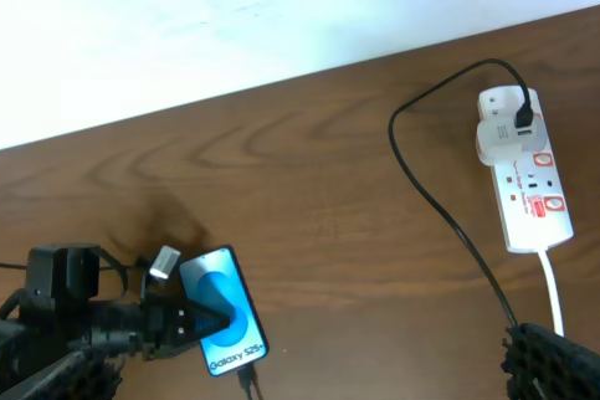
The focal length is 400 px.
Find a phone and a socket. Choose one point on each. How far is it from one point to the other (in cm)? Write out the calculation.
Phone: at (213, 278), depth ≈ 54.9 cm
Socket: at (529, 191), depth ≈ 44.9 cm
Difference in the image plane ≈ 39.1 cm
Depth difference = 54.9 − 44.9 = 10.0 cm
Distance = √(difference in the image plane² + depth difference²) = √(39.1² + 10.0²) = 40.4 cm
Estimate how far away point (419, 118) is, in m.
0.545
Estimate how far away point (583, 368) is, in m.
0.073
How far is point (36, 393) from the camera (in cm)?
7.0
